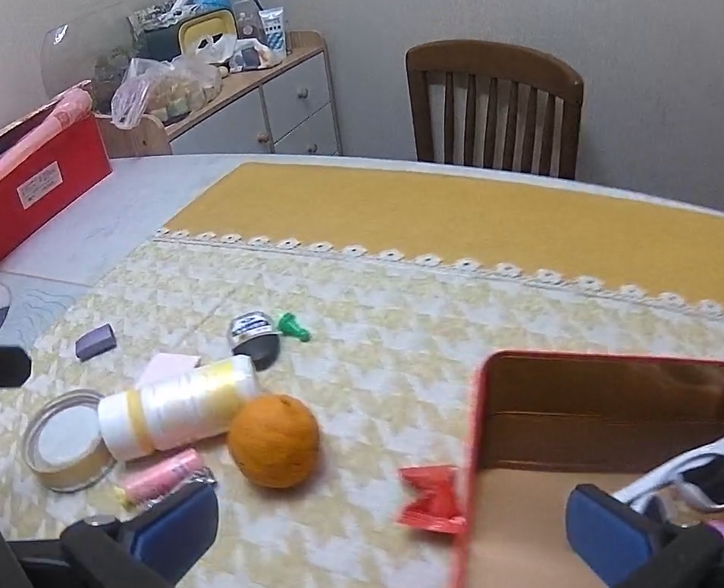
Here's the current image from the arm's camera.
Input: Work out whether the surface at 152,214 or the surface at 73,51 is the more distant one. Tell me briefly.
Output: The surface at 73,51 is the more distant one.
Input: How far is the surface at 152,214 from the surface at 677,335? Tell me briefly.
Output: Roughly 589 millimetres in a straight line.
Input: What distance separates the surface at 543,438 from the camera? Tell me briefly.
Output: Close to 312 millimetres.
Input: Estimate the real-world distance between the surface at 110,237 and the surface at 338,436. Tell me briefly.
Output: It's about 440 millimetres.
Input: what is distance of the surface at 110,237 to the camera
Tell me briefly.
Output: Somewhere near 637 millimetres.
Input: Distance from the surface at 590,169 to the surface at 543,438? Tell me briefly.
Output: It's about 1064 millimetres.
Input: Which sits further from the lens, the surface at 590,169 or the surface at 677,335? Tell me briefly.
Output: The surface at 590,169 is farther.
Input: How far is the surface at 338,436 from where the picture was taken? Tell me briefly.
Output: That's 349 millimetres.
